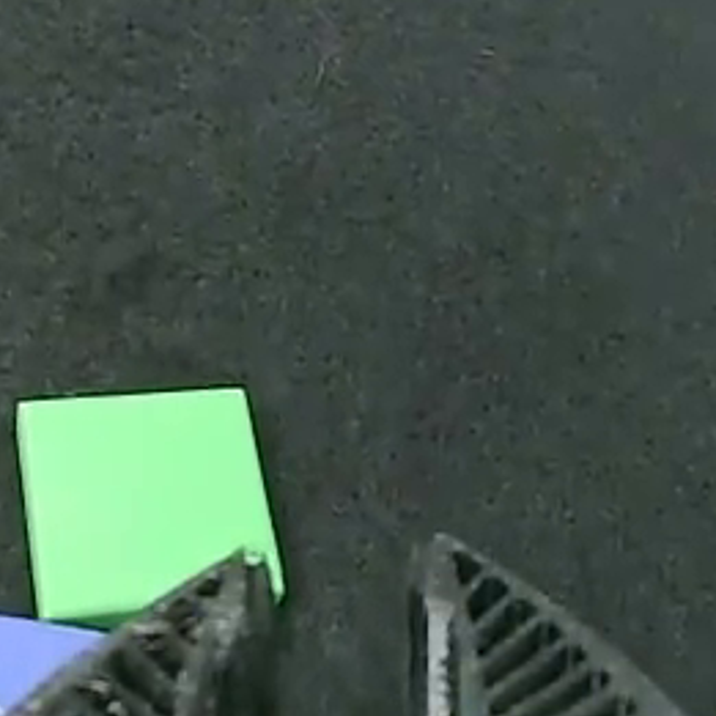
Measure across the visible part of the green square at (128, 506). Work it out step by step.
True span ≈ 3.5 cm
Opposite edges: (25, 517), (265, 492)
Apparent span = √((265 − 25)² + (517 − 492)²) = 241 px
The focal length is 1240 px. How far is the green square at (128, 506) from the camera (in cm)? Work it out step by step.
Depth = focal length × true span ÷ apparent span = 1240 × 3.5 ÷ 241 = 18.0 cm
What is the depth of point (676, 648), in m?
0.204
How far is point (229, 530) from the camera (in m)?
0.184
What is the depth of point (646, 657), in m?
0.202
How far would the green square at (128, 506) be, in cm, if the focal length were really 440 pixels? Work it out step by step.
Depth = focal length × true span ÷ apparent span = 440 × 3.5 ÷ 241 = 6.4 cm
